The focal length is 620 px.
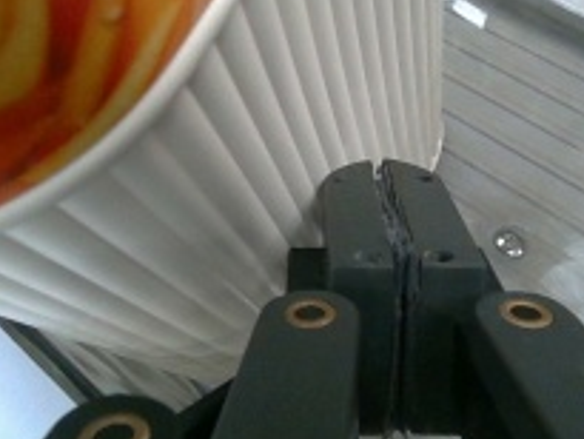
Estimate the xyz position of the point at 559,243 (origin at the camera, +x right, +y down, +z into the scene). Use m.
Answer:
(0.068, 0.006, 0.155)

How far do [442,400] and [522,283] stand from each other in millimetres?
84

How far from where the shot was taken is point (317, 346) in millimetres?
66

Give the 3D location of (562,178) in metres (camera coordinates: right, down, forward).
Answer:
(0.072, -0.011, 0.161)

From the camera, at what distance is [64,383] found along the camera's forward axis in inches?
6.66

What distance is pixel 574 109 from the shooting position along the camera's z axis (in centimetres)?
16.6

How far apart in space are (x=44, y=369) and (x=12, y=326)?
1.7cm

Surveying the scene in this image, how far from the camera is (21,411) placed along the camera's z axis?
0.554 ft

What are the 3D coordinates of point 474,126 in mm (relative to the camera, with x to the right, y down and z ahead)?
(52, -26, 171)

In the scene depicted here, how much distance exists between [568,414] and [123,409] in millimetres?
42

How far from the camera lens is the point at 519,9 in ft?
0.592

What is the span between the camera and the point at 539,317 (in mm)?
70

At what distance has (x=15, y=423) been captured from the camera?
6.63 inches

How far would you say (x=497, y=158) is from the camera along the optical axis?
0.166m

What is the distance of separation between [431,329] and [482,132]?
0.105 meters

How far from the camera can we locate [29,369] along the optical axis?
0.173 metres
